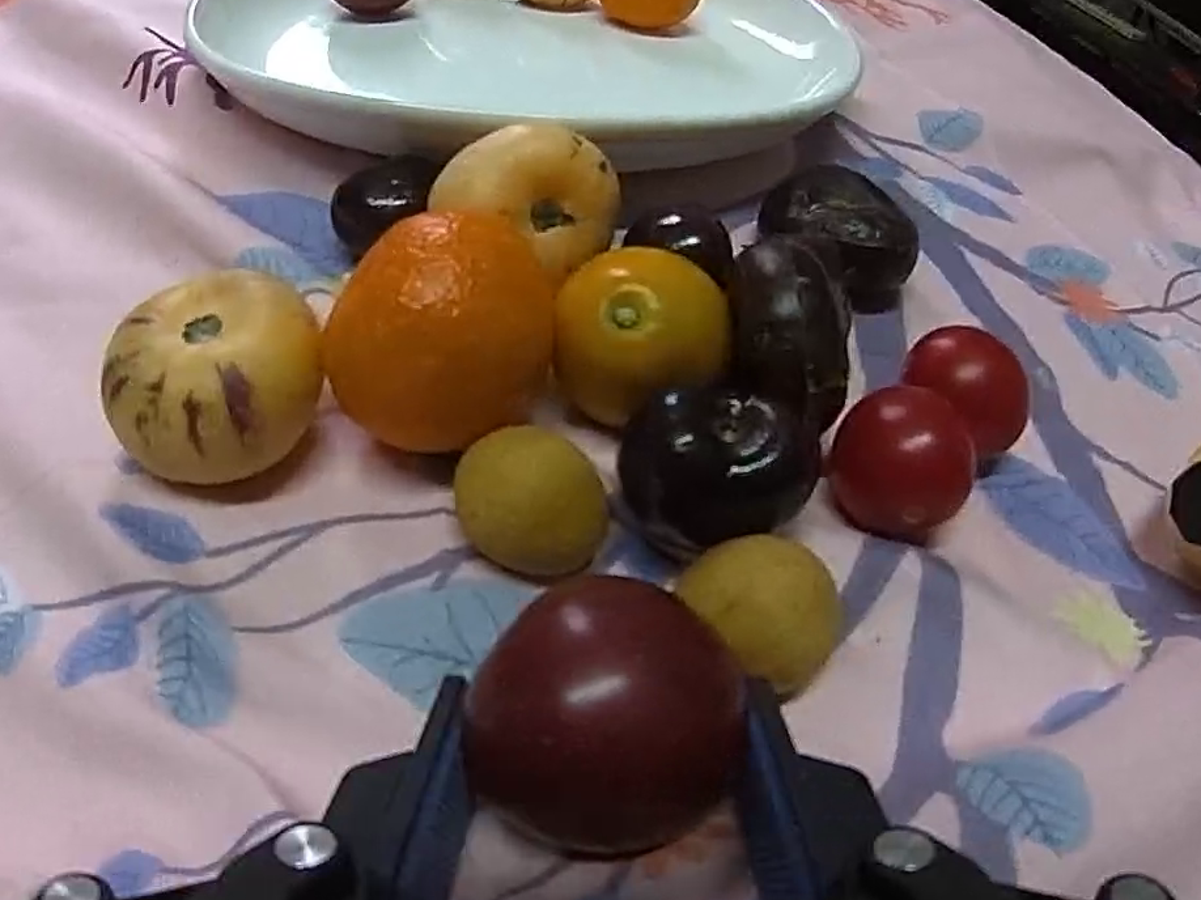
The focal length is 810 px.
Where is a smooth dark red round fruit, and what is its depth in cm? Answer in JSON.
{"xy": [602, 714], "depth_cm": 9.8}
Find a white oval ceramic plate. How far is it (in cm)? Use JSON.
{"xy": [523, 67], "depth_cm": 26.9}
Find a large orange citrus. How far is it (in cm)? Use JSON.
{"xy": [438, 328], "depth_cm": 13.4}
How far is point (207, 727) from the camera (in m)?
0.116
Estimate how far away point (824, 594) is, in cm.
12.8
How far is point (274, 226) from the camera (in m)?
0.198
